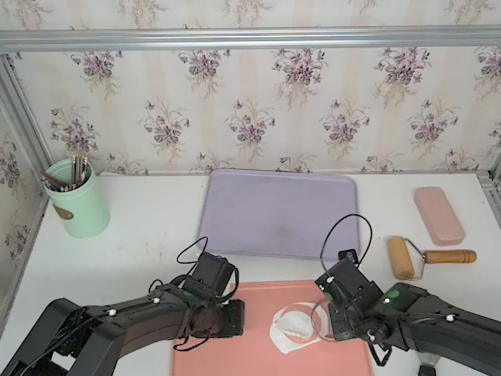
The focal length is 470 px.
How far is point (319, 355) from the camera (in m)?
0.923
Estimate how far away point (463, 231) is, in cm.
110.0
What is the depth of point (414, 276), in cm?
101.7
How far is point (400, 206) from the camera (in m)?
1.166
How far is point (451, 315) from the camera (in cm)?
56.7
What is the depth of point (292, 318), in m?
0.961
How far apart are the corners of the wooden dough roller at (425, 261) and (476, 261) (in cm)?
11.3
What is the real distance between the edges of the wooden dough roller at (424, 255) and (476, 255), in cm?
11.3
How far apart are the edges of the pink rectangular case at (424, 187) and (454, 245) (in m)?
0.173
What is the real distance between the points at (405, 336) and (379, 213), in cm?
58.1
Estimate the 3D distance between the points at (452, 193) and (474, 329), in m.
0.730
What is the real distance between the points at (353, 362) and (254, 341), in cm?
19.4
